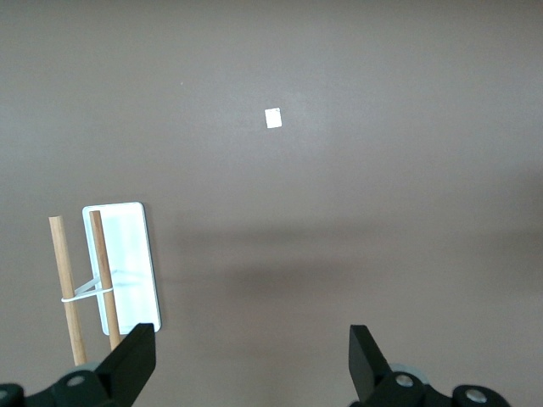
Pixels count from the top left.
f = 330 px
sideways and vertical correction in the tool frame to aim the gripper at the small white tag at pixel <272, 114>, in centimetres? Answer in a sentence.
It's 0.7 cm to the right and 18.2 cm up in the gripper's frame.
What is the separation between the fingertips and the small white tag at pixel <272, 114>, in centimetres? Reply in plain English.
Distance from the fingertips to the small white tag at pixel <272, 114>: 43.6 cm.
